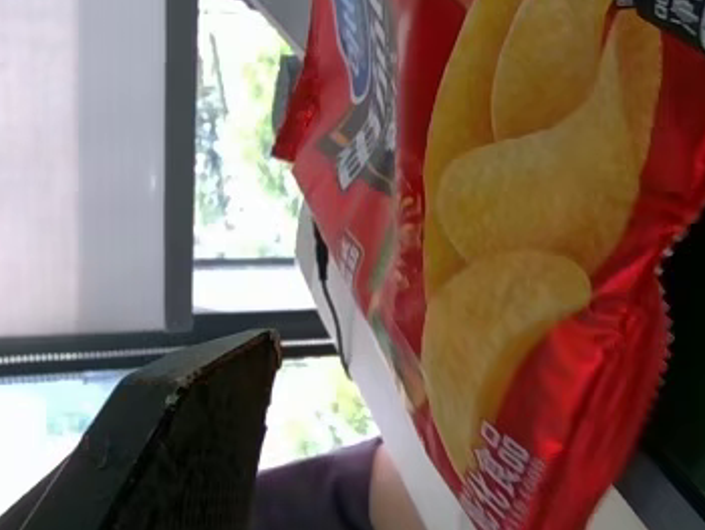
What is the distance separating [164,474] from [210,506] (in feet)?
0.036

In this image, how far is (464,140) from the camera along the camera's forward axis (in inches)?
4.86

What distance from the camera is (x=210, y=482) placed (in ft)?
0.263

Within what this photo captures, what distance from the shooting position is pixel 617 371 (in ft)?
0.324

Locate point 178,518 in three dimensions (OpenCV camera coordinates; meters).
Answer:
(-0.015, 0.023, 0.073)

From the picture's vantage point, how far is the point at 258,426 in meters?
0.097

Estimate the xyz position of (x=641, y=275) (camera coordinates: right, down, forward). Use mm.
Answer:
(35, 1, 94)

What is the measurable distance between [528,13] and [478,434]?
6.4 centimetres

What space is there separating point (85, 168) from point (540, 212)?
0.851 meters

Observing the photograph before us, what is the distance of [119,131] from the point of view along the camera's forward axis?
88.6cm

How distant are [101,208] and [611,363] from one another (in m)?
0.868

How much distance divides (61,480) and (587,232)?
65 mm

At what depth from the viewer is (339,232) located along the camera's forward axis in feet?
0.688

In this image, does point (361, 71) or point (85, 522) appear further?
point (361, 71)

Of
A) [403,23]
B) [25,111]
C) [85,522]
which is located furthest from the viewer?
[25,111]

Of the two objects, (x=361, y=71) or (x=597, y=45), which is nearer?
(x=597, y=45)

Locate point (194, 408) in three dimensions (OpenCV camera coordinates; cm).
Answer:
(-1.5, 1.4, 7.8)

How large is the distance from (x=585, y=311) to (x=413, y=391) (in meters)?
0.056

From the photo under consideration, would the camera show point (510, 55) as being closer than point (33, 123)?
Yes

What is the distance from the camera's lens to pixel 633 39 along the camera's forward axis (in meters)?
0.089

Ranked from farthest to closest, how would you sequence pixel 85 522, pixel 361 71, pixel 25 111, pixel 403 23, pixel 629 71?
pixel 25 111 → pixel 361 71 → pixel 403 23 → pixel 629 71 → pixel 85 522

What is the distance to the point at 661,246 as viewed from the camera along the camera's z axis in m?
0.092

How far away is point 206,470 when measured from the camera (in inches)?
3.12
